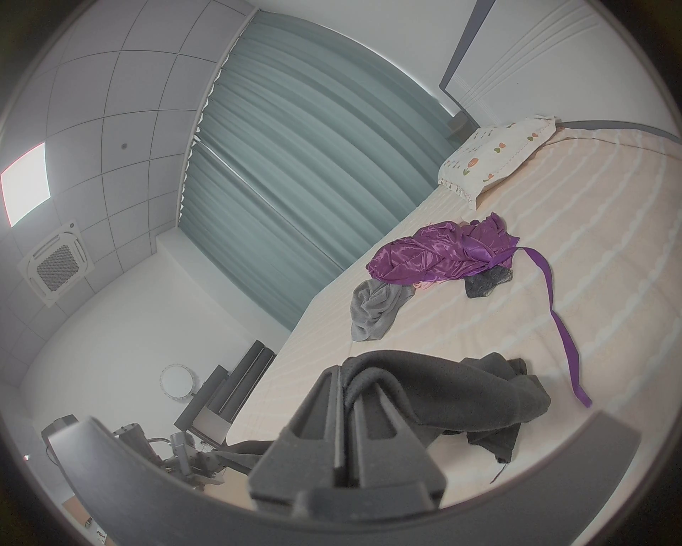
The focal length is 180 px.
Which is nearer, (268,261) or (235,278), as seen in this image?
(268,261)

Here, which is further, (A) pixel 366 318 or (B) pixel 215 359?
(B) pixel 215 359

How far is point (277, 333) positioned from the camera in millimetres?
2801

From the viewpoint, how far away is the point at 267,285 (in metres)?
2.520

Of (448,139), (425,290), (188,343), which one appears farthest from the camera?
(188,343)

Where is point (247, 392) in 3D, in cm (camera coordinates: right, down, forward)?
(-124.3, 158.0, 203.5)

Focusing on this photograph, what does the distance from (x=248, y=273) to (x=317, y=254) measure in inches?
47.93

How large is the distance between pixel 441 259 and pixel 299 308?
236.8 cm

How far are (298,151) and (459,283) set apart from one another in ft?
5.520

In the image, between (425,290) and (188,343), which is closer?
(425,290)

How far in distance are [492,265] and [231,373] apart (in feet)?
9.390

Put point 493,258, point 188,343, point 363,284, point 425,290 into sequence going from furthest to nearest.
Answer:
point 188,343
point 363,284
point 425,290
point 493,258

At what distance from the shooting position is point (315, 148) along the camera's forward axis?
1.402 m

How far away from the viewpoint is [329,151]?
4.559 feet

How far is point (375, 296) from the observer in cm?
50.1

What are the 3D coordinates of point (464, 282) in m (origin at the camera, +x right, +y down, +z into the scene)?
(0.270, 0.019, 0.356)

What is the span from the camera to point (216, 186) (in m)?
1.881

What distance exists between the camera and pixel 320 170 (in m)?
1.498

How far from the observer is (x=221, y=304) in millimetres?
2456

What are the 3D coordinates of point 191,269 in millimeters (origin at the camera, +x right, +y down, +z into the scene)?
(-2320, -66, 2378)

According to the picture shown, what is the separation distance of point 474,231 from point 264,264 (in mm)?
2351

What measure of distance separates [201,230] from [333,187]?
2.244 meters

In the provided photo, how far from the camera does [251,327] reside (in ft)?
8.482
